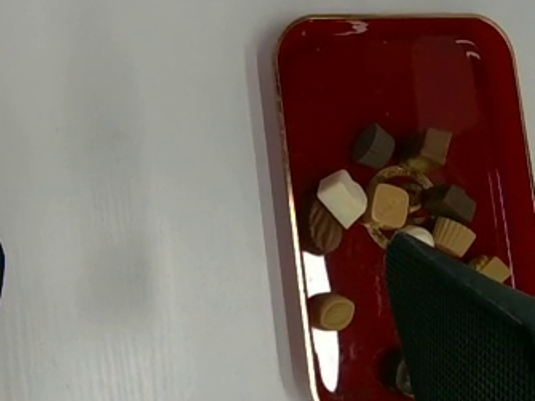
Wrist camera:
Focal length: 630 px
(1) Starting at the middle of the photo, does the path to the tray @ (403, 74) head away from or towards the left border?
[1] away from
[2] towards
Solution: 1
(2) With the camera held level facing north, which way from centre lies the tray @ (403, 74), east or west?
[1] west
[2] east
Solution: 2
